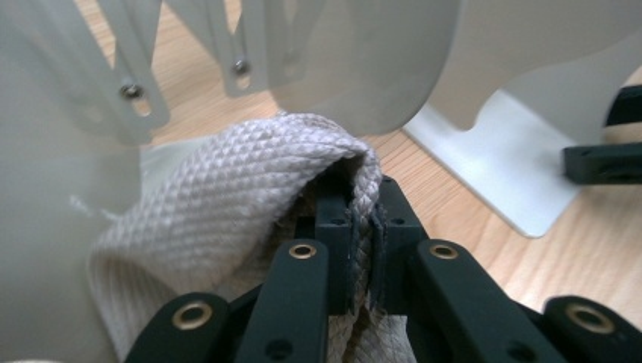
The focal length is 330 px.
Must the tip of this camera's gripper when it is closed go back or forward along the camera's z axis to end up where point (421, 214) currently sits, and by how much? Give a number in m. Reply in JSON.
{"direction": "forward", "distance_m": 0.063}

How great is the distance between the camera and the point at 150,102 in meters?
0.159

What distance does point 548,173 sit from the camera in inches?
7.83

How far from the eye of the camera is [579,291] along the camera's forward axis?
163 mm

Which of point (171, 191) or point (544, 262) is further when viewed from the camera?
point (544, 262)

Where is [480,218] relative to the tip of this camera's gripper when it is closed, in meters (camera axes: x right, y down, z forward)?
(0.077, 0.013, 0.066)

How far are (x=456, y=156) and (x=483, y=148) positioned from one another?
0.067ft

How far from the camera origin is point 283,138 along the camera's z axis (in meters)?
0.092

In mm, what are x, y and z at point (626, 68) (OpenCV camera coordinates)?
(164, -61, 177)

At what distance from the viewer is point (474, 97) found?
172mm

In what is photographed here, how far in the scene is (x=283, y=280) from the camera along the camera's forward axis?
0.206 feet

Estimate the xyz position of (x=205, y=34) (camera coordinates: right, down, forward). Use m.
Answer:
(-0.051, -0.065, 0.144)

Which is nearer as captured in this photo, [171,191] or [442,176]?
[171,191]

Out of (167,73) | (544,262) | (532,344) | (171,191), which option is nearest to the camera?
(532,344)

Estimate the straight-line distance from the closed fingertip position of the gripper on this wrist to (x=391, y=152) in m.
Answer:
0.092

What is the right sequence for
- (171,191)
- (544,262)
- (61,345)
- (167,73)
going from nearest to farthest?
(171,191) < (61,345) < (544,262) < (167,73)

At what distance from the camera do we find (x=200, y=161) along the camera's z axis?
96mm

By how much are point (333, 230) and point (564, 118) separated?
0.210 meters

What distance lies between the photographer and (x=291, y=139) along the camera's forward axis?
92 millimetres

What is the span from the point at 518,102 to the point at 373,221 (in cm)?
20.1

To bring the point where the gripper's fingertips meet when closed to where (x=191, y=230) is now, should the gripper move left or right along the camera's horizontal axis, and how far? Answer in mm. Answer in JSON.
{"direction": "left", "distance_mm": 48}

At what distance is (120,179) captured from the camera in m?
0.170

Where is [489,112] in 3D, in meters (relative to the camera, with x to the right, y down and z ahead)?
(0.113, -0.047, 0.220)

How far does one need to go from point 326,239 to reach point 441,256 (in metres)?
0.026

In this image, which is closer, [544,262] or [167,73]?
[544,262]

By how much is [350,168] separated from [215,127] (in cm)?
12.2

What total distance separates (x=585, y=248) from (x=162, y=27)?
0.300 metres
